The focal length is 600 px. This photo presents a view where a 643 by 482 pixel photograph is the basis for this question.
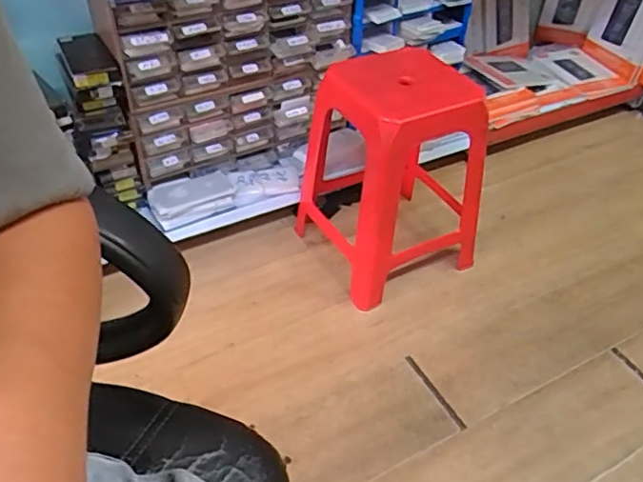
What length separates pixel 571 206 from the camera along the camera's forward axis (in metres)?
1.552

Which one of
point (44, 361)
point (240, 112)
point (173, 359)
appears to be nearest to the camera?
point (44, 361)

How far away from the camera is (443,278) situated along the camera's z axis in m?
1.366

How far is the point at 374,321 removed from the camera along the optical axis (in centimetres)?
128.7

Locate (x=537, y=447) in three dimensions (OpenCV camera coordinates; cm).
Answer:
(39.3, 37.5, 108.2)

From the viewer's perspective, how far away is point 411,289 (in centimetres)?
135.0

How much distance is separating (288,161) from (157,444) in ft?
3.397

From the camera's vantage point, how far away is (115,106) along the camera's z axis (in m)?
1.215

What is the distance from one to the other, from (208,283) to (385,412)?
19.36 inches

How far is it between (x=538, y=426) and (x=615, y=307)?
0.384 metres

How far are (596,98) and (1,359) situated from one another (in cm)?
185.4

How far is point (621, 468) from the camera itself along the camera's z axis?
1055 millimetres

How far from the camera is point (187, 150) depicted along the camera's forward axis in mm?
1354

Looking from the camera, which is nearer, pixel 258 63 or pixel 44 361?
pixel 44 361

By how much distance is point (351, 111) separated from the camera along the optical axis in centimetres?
114.2

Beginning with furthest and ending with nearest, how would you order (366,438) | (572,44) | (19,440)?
(572,44)
(366,438)
(19,440)

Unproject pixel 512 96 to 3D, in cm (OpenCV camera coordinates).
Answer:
(53.1, -40.0, 165.3)

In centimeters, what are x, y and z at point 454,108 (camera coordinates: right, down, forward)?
(24.4, -24.3, 109.6)

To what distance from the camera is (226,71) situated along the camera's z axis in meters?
1.291

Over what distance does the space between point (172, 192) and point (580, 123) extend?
3.987 feet

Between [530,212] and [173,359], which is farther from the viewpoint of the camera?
[530,212]

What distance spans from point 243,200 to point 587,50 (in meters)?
1.185
